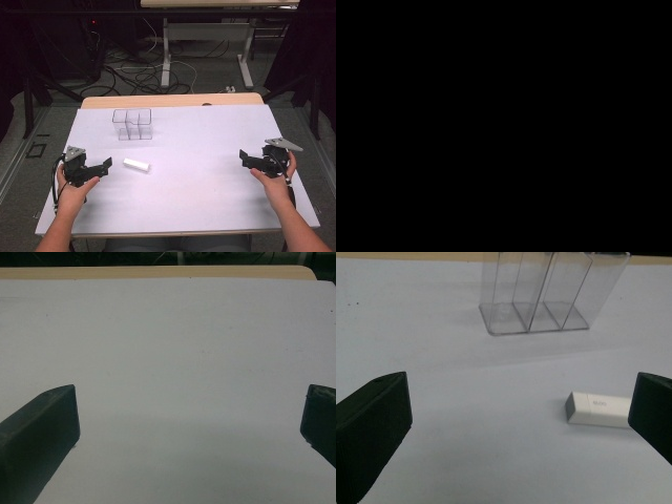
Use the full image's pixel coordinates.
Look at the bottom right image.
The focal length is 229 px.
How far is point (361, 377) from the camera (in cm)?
18.3
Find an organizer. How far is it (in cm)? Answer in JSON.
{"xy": [545, 294], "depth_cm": 22.1}
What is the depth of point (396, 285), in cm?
27.4
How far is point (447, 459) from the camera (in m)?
0.153
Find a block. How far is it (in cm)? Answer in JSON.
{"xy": [597, 409], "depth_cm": 17.3}
